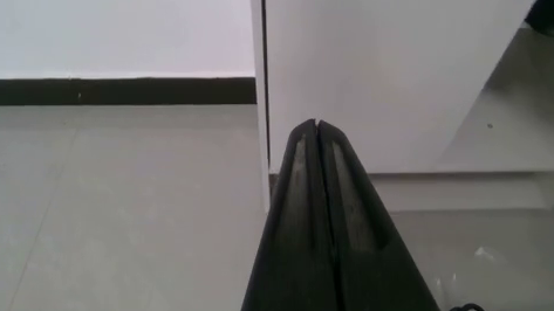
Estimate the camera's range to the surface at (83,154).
About 652 millimeters
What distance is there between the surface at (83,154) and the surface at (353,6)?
About 536 millimeters
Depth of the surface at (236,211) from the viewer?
About 598 millimeters
